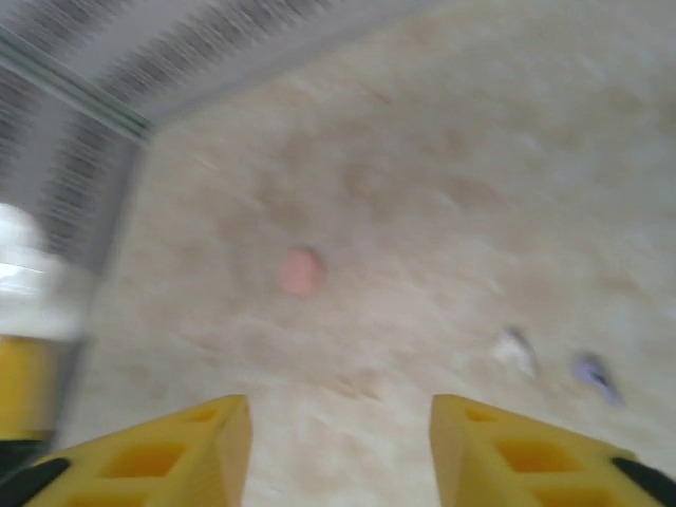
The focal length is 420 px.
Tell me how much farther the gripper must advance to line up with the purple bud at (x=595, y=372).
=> 14.5 cm
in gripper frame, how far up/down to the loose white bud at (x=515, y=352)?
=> Down by 12.5 cm
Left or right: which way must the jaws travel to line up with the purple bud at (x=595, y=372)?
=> Right
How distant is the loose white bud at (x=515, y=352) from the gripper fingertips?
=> 25.4 cm
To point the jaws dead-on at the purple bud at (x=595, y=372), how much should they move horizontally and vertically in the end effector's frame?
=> Right by 17.2 cm and down by 11.6 cm
